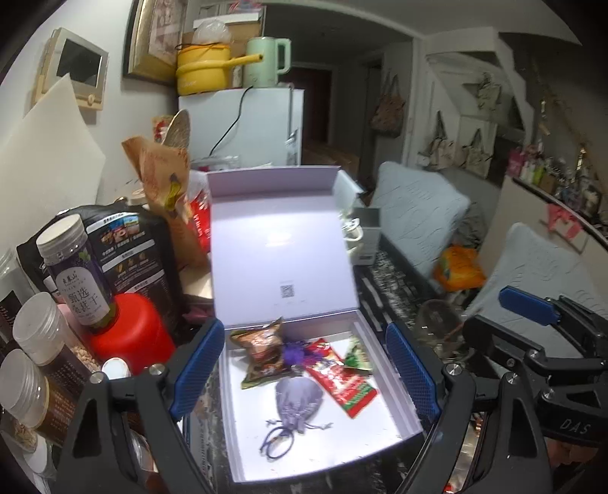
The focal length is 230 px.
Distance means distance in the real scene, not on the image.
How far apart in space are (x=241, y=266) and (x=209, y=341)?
261mm

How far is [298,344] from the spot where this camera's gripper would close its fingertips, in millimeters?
240

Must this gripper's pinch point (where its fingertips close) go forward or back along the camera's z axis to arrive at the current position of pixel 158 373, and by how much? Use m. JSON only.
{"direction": "back", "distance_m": 0.065}

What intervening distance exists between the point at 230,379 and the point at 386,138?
2.388m

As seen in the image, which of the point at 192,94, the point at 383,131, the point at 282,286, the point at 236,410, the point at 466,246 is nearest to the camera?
the point at 236,410

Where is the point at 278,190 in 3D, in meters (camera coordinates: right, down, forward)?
(-0.042, -0.118, 0.399)

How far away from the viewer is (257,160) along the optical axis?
0.898 metres

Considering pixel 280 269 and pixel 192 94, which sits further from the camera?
pixel 192 94

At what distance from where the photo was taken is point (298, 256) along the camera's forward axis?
0.371 meters

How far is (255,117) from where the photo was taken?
791 millimetres

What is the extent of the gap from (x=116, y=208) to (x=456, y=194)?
80.6cm

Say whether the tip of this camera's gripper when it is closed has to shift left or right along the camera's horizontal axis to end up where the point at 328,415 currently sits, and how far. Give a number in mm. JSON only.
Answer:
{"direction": "right", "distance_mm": 36}

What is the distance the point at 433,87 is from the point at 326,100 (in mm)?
2205

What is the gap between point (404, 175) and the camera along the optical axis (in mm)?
793

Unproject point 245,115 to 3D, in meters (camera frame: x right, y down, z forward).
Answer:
(-0.225, -0.555, 0.774)

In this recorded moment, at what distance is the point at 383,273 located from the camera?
0.543m

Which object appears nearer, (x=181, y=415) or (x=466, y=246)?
(x=181, y=415)

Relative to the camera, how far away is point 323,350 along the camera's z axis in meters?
0.350

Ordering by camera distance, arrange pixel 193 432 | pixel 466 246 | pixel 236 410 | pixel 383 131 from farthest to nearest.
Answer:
1. pixel 383 131
2. pixel 466 246
3. pixel 236 410
4. pixel 193 432

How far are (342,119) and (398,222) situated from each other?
3.021 m

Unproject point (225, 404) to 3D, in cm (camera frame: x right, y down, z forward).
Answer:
(-9.5, 18.2, 23.6)

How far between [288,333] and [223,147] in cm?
79.2

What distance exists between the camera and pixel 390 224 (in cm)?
81.1

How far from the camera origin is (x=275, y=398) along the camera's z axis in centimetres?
26.7

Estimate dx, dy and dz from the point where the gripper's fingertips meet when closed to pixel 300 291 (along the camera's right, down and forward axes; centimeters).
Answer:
(-0.3, 1.7, 22.4)

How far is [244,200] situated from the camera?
0.384 meters
